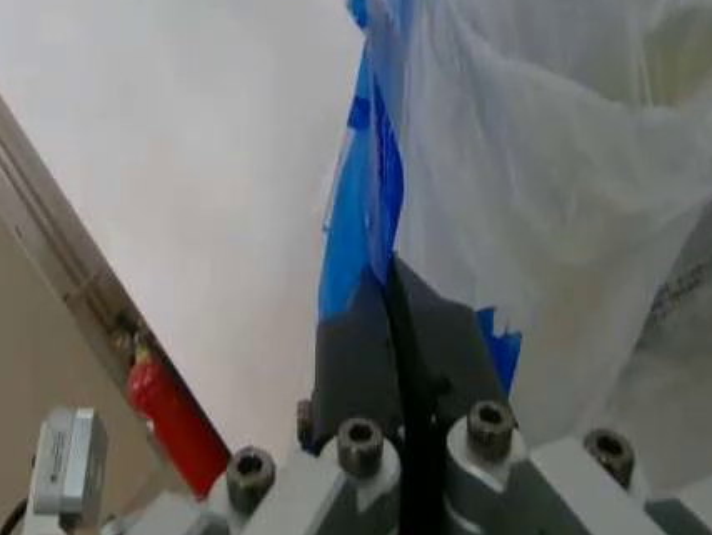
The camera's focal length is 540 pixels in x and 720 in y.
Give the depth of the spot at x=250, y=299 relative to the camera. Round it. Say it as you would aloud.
Seventy-six centimetres.

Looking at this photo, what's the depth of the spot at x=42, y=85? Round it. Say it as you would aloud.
Seventy-six centimetres.

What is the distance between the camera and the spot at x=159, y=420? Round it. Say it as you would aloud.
Ninety-five centimetres.

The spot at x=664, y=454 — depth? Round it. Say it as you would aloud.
Fifty-one centimetres.

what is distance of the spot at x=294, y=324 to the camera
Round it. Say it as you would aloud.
Seventy-four centimetres.

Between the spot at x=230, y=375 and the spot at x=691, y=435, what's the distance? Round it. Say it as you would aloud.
Sixty-two centimetres.

